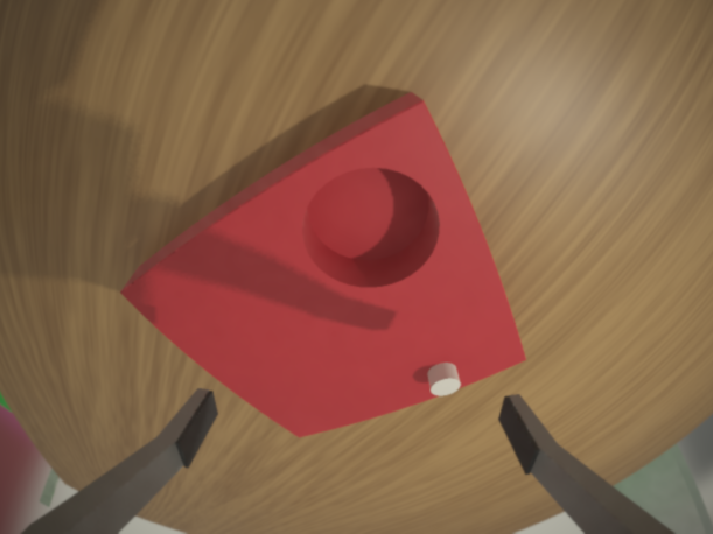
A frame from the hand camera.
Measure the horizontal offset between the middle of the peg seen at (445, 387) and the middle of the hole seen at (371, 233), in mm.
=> About 82 mm.
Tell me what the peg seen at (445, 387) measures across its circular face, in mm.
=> About 14 mm.
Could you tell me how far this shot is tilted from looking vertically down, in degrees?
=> About 36°.
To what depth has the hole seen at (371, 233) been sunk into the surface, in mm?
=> About 17 mm.
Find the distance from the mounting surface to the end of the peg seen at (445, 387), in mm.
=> About 9 mm.
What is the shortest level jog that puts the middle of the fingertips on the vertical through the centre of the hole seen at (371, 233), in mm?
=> About 36 mm.
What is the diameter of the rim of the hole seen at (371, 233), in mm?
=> About 44 mm.
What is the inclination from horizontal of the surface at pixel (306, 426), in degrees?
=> About 0°.
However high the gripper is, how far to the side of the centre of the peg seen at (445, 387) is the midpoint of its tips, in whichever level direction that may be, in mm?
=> About 55 mm.
